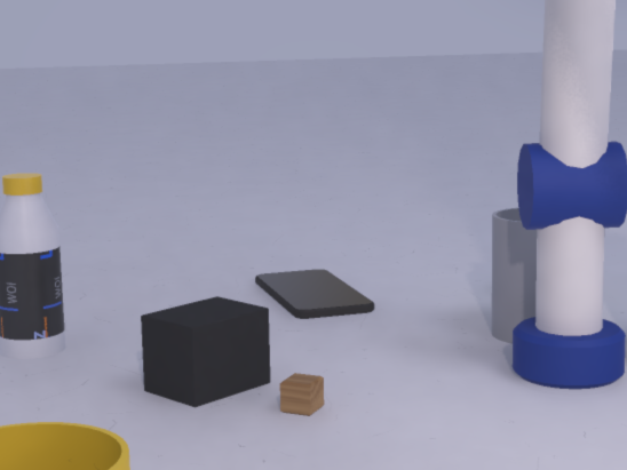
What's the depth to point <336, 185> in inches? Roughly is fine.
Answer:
~71 inches
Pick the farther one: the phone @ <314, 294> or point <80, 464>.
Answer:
the phone @ <314, 294>
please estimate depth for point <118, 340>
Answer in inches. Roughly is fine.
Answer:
~40 inches
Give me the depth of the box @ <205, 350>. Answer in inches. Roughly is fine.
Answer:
~33 inches
